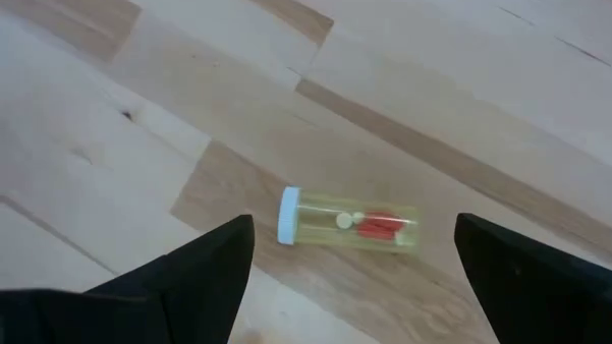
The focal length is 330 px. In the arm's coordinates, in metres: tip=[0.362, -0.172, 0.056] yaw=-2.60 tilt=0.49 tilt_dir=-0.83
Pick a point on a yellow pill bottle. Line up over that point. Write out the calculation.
Yellow pill bottle: at (347, 222)
Where the gripper would land: (361, 225)
Error right in the image ≈ -0.007 m
Error up in the image ≈ 0.002 m
Image right, in the arm's axes = (cos(yaw), sin(yaw)) = (cos(-2.60), sin(-2.60)) = (-0.857, -0.516)
Image up, in the arm's axes = (-sin(yaw), cos(yaw)) = (0.516, -0.857)
Move = error right * image right + error up * image up = -0.007 * (-0.857, -0.516) + 0.002 * (0.516, -0.857) = (0.007, 0.002) m
Goal = tip + move = (0.362, -0.172) + (0.007, 0.002) = (0.369, -0.170) m
Distance to move = sqrt(0.007^2 + 0.002^2) = 0.007 m
Lined up to begin with (within 0.02 m)? 0.007 < 0.02, so yes
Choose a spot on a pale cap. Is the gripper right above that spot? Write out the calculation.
Pale cap: at (289, 215)
Where the gripper would land: (361, 225)
Error right in the image ≈ -0.032 m
Error up in the image ≈ 0.005 m
Image right, in the arm's axes = (cos(yaw), sin(yaw)) = (cos(-2.60), sin(-2.60)) = (-0.857, -0.516)
Image up, in the arm's axes = (-sin(yaw), cos(yaw)) = (0.516, -0.857)
Move = error right * image right + error up * image up = -0.032 * (-0.857, -0.516) + 0.005 * (0.516, -0.857) = (0.030, 0.012) m
Goal = tip + move = (0.362, -0.172) + (0.030, 0.012) = (0.392, -0.160) m
Distance to move = sqrt(0.030^2 + 0.012^2) = 0.032 m
Lined up (within 0.02 m)? 0.032 >= 0.02, so no
